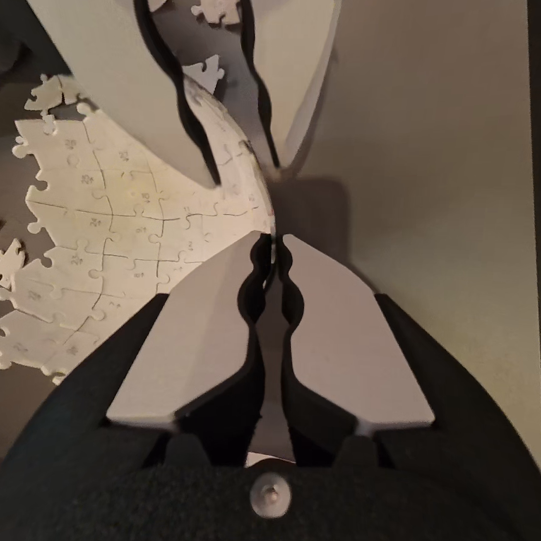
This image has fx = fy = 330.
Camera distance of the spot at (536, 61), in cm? 15.5
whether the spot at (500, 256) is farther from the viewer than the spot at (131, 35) Yes
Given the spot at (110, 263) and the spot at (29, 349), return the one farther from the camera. spot at (110, 263)
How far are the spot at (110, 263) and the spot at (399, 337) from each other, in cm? 15.7
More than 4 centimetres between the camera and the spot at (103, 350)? Yes
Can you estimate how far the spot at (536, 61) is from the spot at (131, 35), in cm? 18.2
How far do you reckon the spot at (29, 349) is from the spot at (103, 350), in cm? 9.6
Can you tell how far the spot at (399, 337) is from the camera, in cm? 8.1
